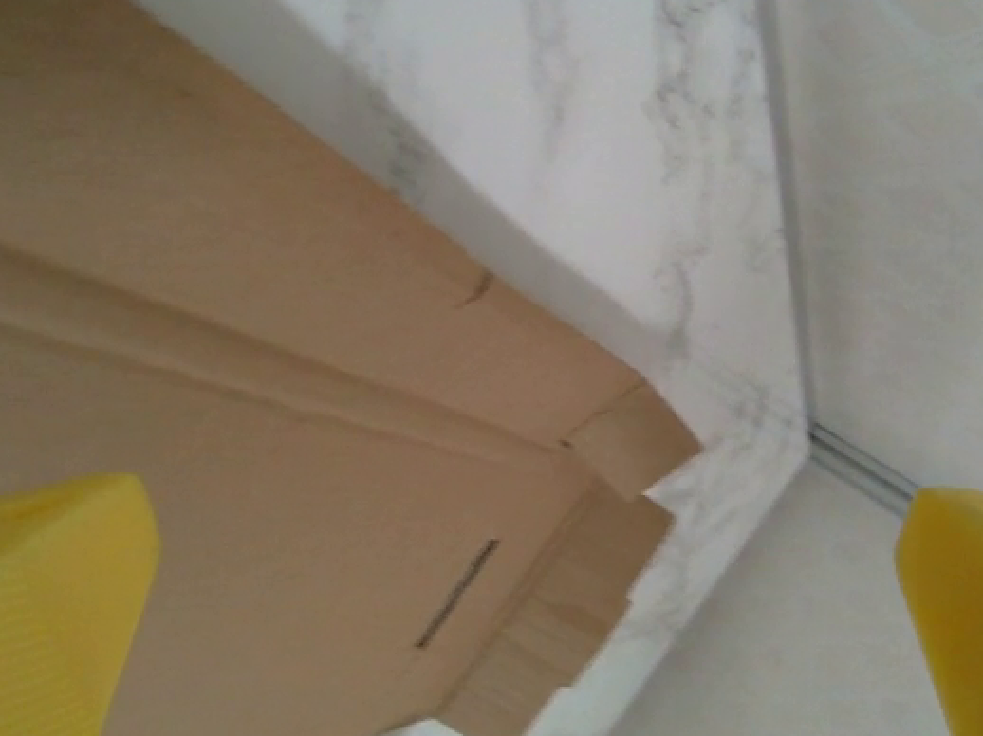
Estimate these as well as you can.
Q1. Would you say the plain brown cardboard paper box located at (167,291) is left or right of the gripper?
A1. Left for the plain brown cardboard paper box.

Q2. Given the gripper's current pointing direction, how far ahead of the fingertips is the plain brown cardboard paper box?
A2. 0.067 metres from the fingertips.

